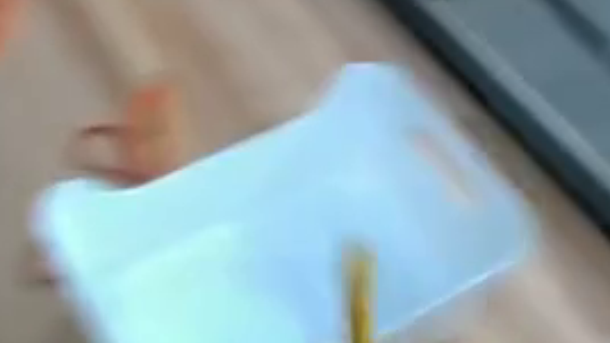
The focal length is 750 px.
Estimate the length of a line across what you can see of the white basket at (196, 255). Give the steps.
Actual size ≈ 20.2 cm
Edge pixels: (89, 334), (481, 155)
Apparent size = sqrt((481 - 89)^2 + (334 - 155)^2) = 431 px
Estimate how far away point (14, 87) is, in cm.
47.3
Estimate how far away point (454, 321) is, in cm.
36.3
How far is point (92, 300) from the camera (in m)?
0.306
